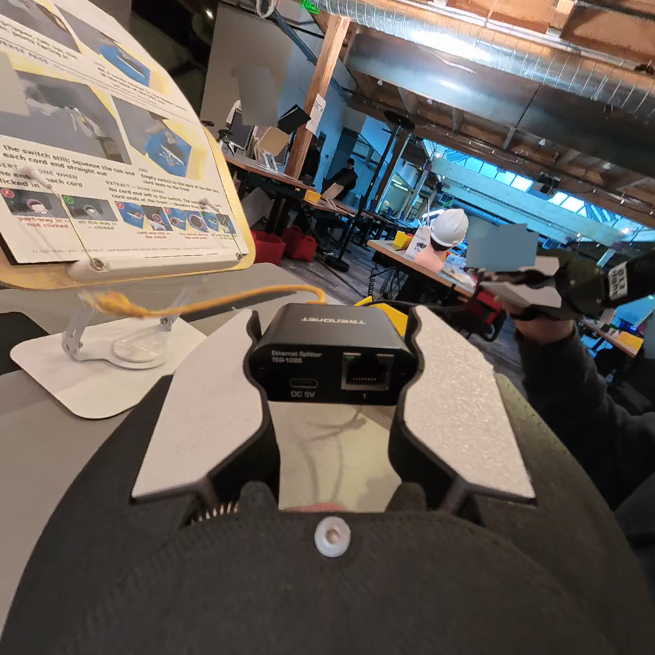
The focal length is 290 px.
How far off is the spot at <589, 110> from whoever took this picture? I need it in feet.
10.4 ft
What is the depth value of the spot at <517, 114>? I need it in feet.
11.4 ft
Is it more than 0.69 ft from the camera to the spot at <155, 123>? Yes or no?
Yes
